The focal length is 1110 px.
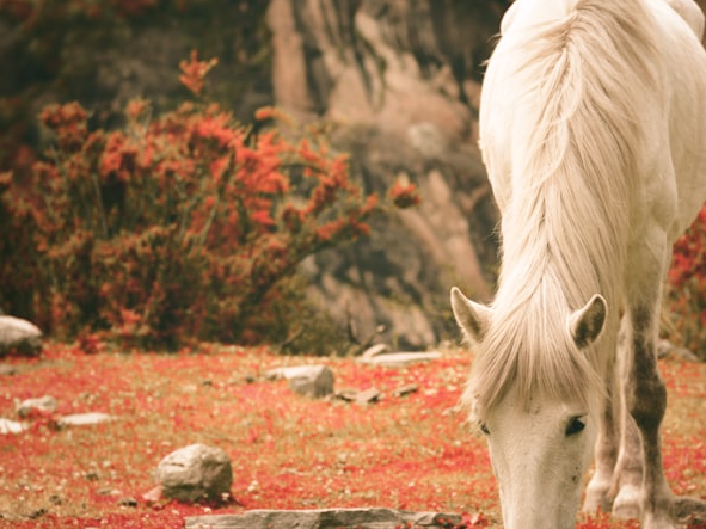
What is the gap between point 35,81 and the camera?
1874cm

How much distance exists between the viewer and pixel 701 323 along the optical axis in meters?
11.7

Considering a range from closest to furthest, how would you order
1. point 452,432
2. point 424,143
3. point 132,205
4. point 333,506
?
point 333,506 → point 452,432 → point 132,205 → point 424,143

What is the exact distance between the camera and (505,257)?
4624 millimetres

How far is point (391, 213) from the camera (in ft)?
53.1

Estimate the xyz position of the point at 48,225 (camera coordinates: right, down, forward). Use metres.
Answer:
(-3.53, -0.46, 13.07)

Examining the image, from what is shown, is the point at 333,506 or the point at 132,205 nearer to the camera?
the point at 333,506

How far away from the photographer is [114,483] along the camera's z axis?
693 cm

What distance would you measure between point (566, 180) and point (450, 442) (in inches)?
145

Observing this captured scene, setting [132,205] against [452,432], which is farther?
[132,205]

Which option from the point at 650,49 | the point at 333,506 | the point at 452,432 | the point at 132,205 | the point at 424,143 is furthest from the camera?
the point at 424,143

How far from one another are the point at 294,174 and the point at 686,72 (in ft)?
37.3

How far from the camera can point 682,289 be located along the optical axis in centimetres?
1218

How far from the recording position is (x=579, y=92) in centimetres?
484

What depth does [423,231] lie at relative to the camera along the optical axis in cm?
1684

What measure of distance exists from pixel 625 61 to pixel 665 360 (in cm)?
645

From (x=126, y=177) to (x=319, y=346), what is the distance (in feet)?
9.98

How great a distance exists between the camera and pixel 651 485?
5.41 meters

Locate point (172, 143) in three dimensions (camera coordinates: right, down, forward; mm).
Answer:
(-2172, -1457, 13477)

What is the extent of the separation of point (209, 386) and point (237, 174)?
4200 mm

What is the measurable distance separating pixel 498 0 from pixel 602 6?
13.5 metres

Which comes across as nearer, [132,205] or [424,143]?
[132,205]

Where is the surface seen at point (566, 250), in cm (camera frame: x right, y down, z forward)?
(86, -6, 445)
